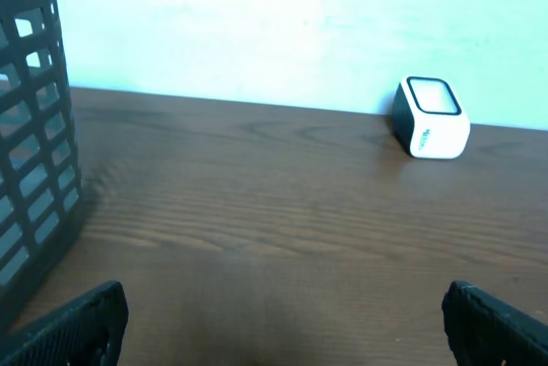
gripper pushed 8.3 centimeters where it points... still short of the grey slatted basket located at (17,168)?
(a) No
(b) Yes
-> b
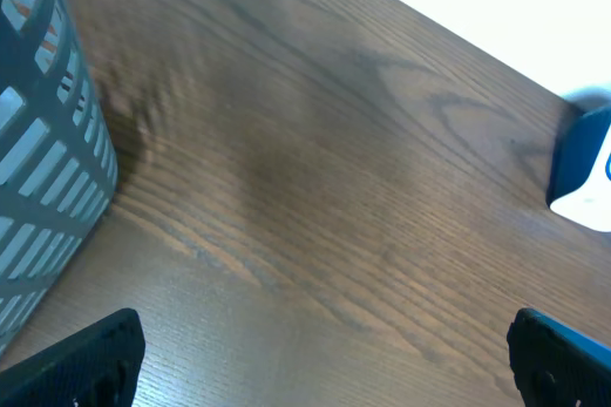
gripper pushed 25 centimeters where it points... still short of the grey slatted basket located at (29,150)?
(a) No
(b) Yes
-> a
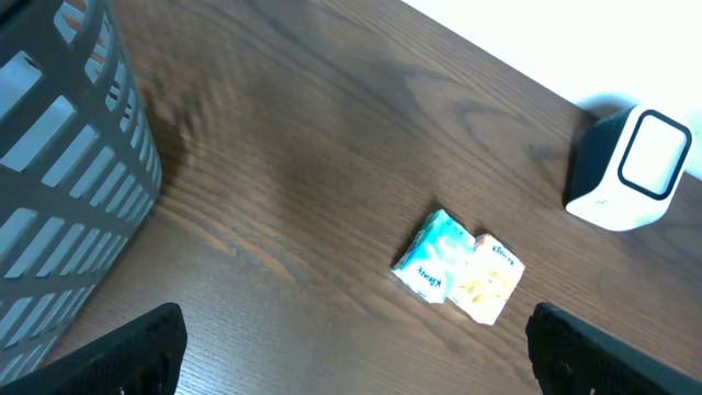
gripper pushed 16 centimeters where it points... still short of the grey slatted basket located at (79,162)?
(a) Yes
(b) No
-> b
